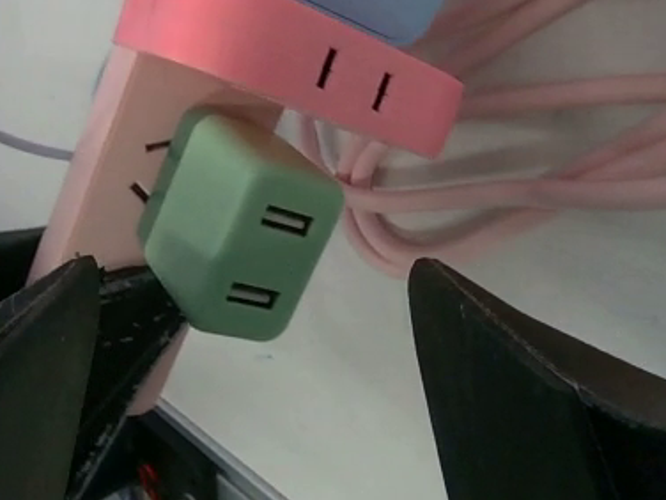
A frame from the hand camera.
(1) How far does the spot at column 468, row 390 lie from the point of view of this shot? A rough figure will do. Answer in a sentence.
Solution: Measured from the camera, the spot at column 468, row 390 is 11 cm away.
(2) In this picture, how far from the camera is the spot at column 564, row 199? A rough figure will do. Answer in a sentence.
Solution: The estimated depth of the spot at column 564, row 199 from the camera is 18 cm.
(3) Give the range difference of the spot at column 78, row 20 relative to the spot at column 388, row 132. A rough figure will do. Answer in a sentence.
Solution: Measured from the camera, the spot at column 78, row 20 sits behind the spot at column 388, row 132 by 24 cm.
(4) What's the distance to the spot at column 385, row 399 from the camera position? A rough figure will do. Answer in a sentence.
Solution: The spot at column 385, row 399 lies at roughly 29 cm from the camera.
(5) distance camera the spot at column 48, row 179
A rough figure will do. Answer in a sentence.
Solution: In this image, the depth of the spot at column 48, row 179 is roughly 47 cm.
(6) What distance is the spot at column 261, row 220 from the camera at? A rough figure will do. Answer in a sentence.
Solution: The depth at the spot at column 261, row 220 is 14 cm.
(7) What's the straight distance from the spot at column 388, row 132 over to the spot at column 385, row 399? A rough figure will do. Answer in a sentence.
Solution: The straight-line distance between the spot at column 388, row 132 and the spot at column 385, row 399 is 18 cm.
